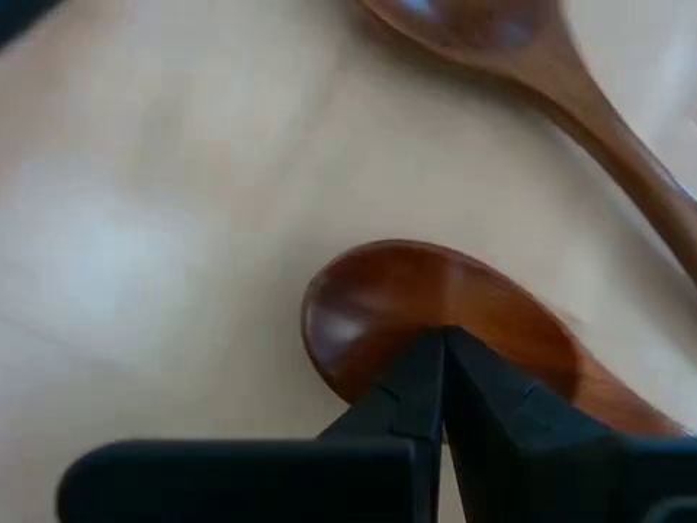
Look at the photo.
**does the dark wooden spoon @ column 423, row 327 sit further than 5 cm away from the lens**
yep

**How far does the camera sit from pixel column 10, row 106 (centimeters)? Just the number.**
8.9

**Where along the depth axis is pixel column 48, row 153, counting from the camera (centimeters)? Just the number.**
9.0

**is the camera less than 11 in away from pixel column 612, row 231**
yep

